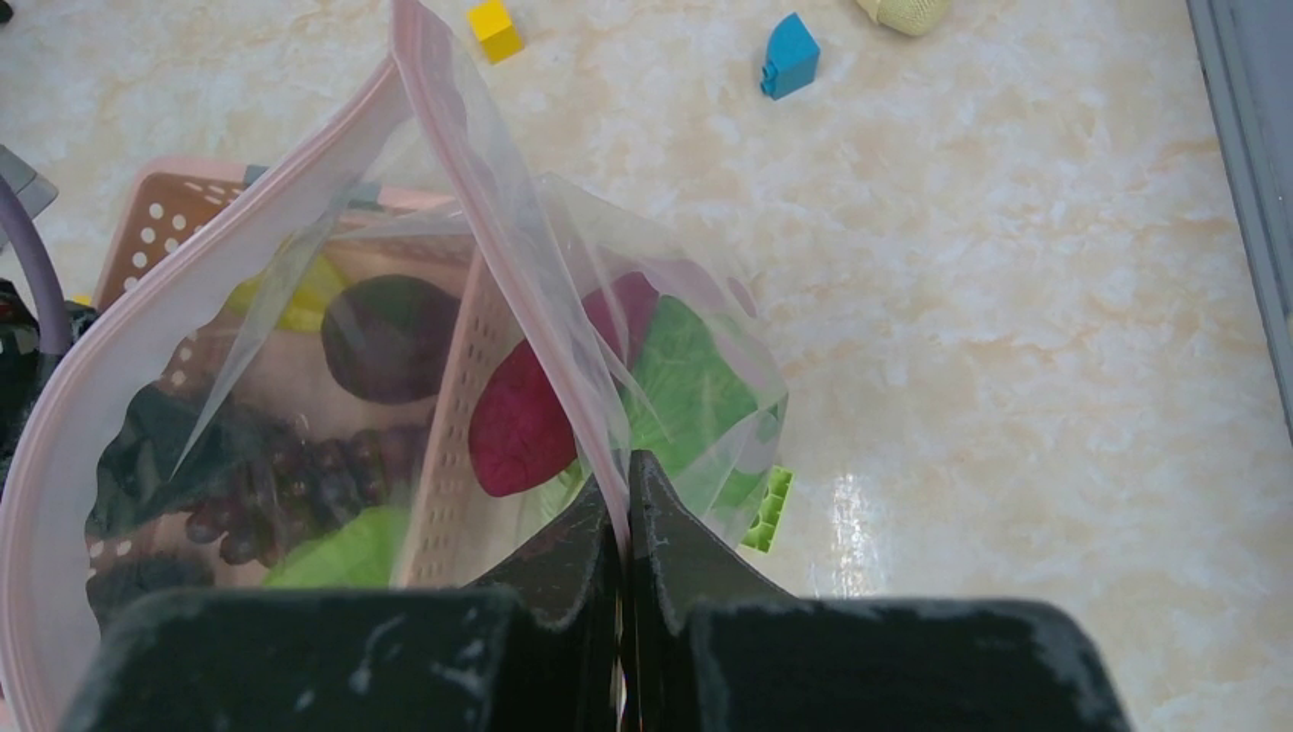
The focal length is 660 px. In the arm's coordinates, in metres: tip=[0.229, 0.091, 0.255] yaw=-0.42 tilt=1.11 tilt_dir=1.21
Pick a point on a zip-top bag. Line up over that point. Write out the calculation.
Zip-top bag: at (305, 305)
Where the gripper would land: (682, 505)
Offset right in the image ≈ -0.212 m
Offset up in the image ≈ 0.109 m
Image right, in the arm's axes = (cos(yaw), sin(yaw)) = (cos(-0.42), sin(-0.42)) = (0.913, -0.408)
Image up, in the arm's axes = (-sin(yaw), cos(yaw)) = (0.408, 0.913)
Move = offset right * image right + offset up * image up = -0.212 * (0.913, -0.408) + 0.109 * (0.408, 0.913) = (-0.149, 0.186) m
Goal = tip + move = (0.229, 0.091) + (-0.149, 0.186) = (0.080, 0.277) m
Length of the move = sqrt((-0.149)^2 + 0.186^2) = 0.238 m
Lined up already (within 0.02 m)? 0.238 >= 0.02, so no
